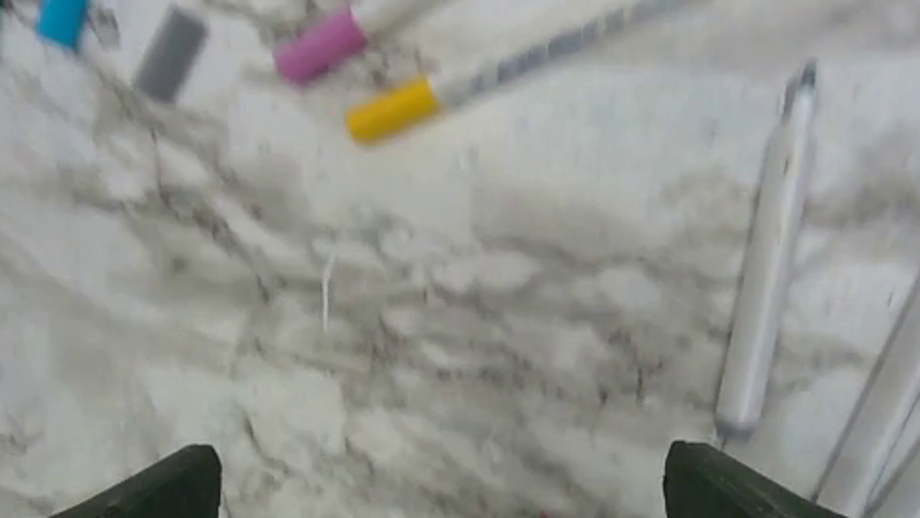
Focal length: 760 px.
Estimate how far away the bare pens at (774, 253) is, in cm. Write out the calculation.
True size ~ 1.4 cm
Edges: (746, 248), (793, 257)
Apparent size = sqrt((793 - 746)**2 + (257 - 248)**2) = 48 px
Depth = focal length * true size / apparent size = 760 * 1.4 / 48 = 22.2 cm
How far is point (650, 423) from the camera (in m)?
0.245
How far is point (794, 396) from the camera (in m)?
0.235
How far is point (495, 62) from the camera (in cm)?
23.5
